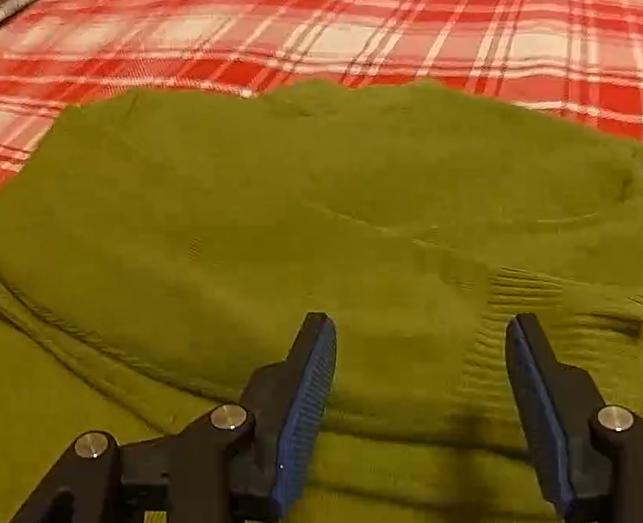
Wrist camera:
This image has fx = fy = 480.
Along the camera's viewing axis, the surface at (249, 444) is 8cm out.
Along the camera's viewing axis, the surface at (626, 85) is 26cm out.
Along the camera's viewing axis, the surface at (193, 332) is 18cm out.
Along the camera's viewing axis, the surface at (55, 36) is 50cm out.
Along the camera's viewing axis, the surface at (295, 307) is 19cm out.
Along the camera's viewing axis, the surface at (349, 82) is 32cm out.
